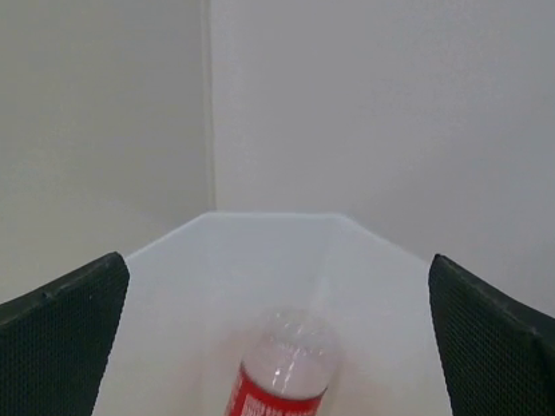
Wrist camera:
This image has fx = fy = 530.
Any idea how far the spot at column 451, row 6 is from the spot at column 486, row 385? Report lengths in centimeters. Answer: Measured in 3D, the distance from the spot at column 451, row 6 to the spot at column 486, row 385 is 40.3 centimeters.
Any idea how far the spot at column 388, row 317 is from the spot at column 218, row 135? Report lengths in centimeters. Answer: Measured in 3D, the distance from the spot at column 388, row 317 to the spot at column 218, row 135 is 39.2 centimeters.
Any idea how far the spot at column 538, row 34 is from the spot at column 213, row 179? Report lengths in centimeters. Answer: Measured in 3D, the distance from the spot at column 538, row 34 to the spot at column 213, row 179 is 43.4 centimeters.
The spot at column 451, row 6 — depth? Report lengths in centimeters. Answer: The camera sees the spot at column 451, row 6 at a depth of 43.1 centimeters.
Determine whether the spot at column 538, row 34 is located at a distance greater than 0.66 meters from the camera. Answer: no
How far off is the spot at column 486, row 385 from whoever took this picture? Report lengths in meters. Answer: The spot at column 486, row 385 appears at a camera distance of 0.100 meters.
